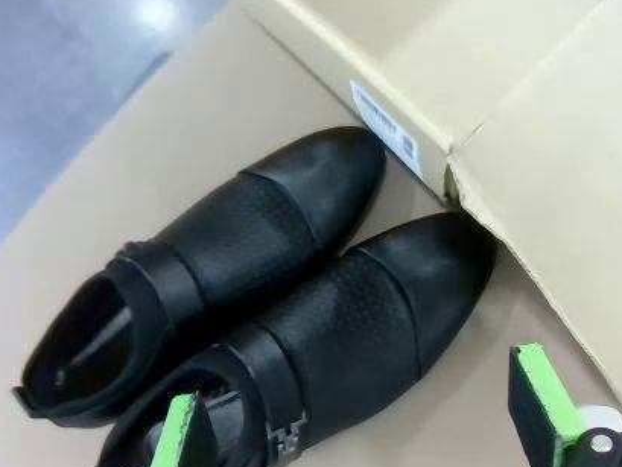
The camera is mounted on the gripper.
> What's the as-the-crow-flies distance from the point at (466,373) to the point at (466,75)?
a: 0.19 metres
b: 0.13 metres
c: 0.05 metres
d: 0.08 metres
a
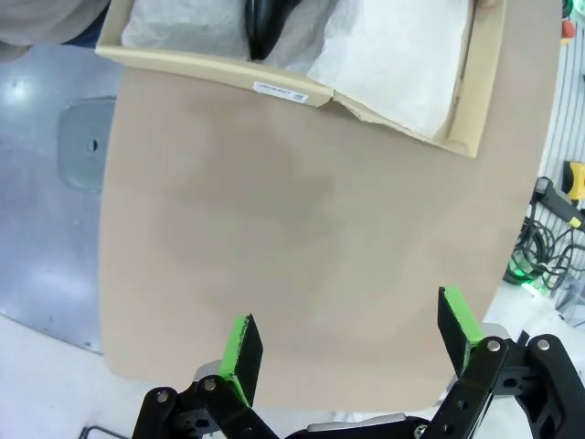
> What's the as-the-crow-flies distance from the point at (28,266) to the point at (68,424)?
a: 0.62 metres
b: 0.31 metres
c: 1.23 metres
c
